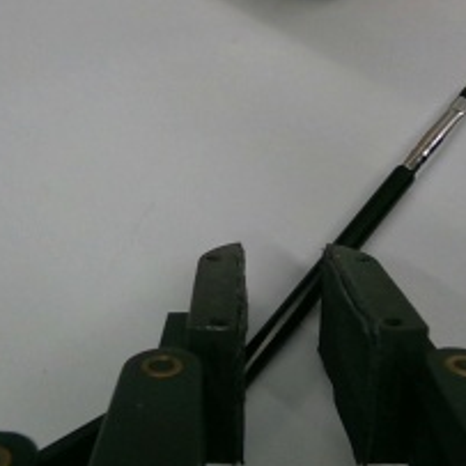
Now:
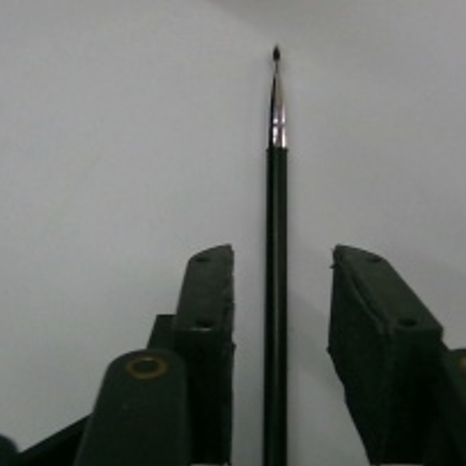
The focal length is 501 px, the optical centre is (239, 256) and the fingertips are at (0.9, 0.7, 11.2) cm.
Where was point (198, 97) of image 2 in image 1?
[246, 129]
